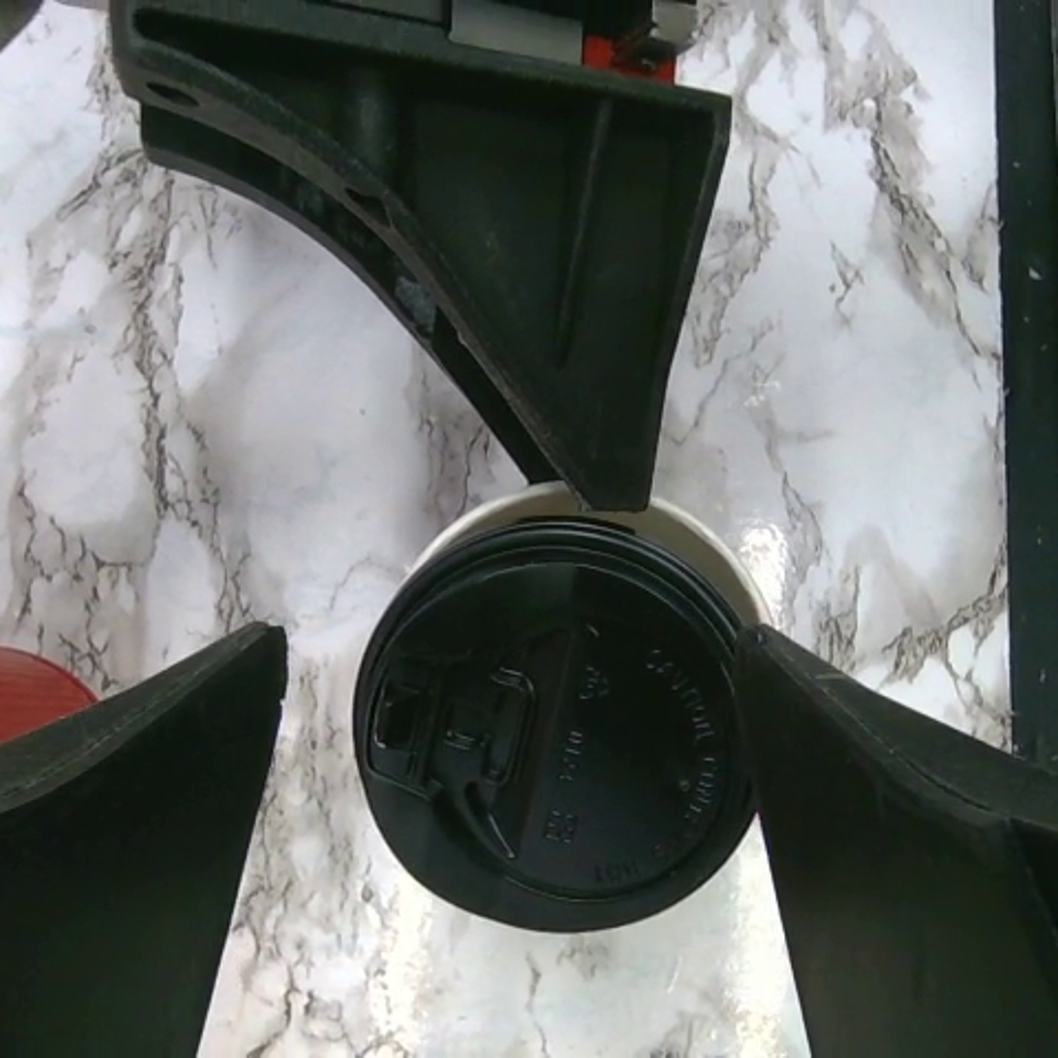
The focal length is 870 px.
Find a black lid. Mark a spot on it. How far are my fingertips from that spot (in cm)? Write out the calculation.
Where the fingertips would meet: at (506, 648), depth ≈ 14.9 cm
Black lid: at (554, 776), depth ≈ 16.8 cm
Ahead = object depth − fingertip depth = 16.8 − 14.9 = 1.9 cm
Right of the fingertips ≈ 0.8 cm
Down from the fingertips ≈ 2.7 cm
Straight-line distance = √(ahead² + right² + down²) = √(1.9² + 0.8² + 2.7²) = 3.4 cm
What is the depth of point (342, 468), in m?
0.31
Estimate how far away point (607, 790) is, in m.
0.17
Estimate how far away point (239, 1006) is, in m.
0.27
